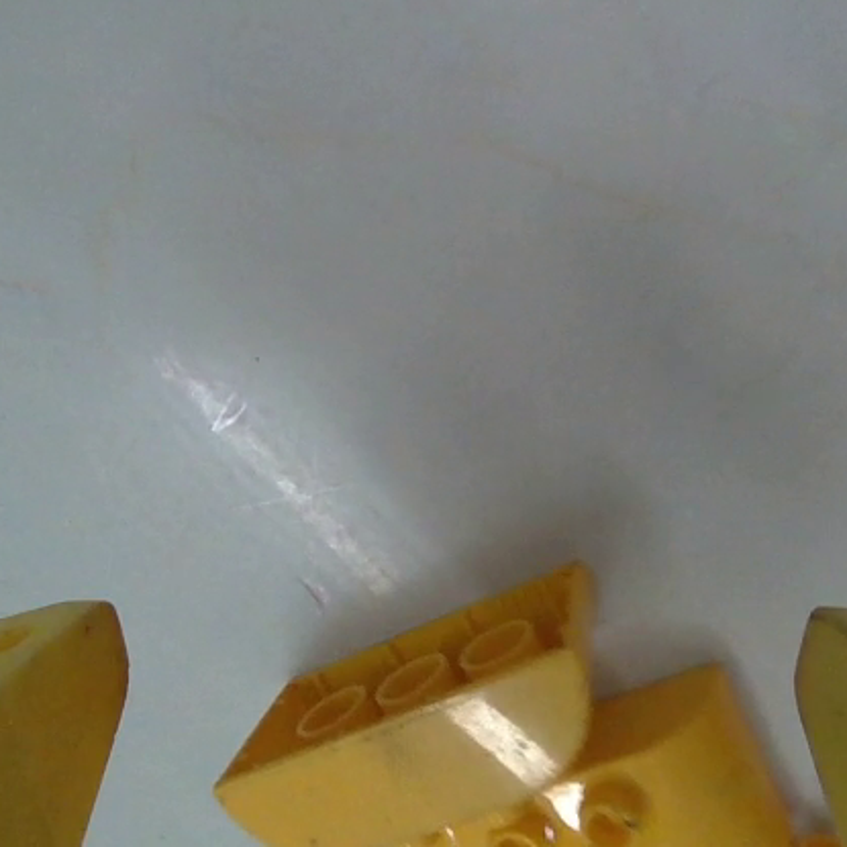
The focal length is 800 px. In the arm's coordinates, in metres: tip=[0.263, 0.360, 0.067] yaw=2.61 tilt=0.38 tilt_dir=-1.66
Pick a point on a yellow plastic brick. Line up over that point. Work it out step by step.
Yellow plastic brick: pixel (435, 729)
Spot straight below the gripper: (508, 514)
Offset right in the picture ≈ -0.007 m
Offset up in the picture ≈ -0.022 m
Picture right, in the arm's axes = (cos(yaw), sin(yaw)) = (cos(2.61), sin(2.61)) = (-0.862, 0.507)
Picture up, in the arm's axes = (-sin(yaw), cos(yaw)) = (-0.507, -0.862)
Move = offset right · picture right + offset up · picture up = -0.007 · (-0.862, 0.507) + (-0.022) · (-0.507, -0.862) = (0.017, 0.015) m
Goal = tip + move = (0.263, 0.360) + (0.017, 0.015) = (0.280, 0.375) m
Distance to move = √(0.017² + 0.015²) = 0.023 m
Lined up to begin with (within 0.02 m)? 0.023 ≥ 0.02, so no
